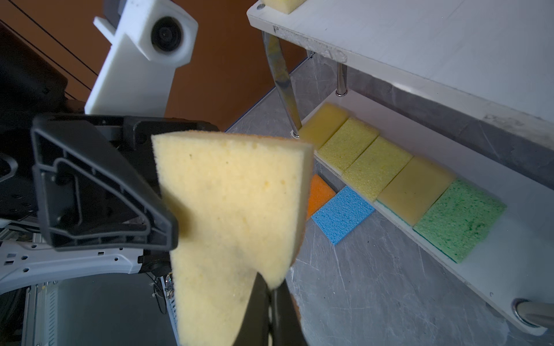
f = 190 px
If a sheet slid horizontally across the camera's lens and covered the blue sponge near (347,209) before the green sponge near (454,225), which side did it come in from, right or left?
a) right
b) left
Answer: b
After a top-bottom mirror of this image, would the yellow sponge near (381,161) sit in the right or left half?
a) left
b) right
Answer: b
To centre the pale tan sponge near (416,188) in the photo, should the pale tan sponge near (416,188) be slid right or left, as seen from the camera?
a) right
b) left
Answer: b
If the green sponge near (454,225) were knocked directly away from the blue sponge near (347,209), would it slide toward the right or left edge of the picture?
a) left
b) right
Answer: b
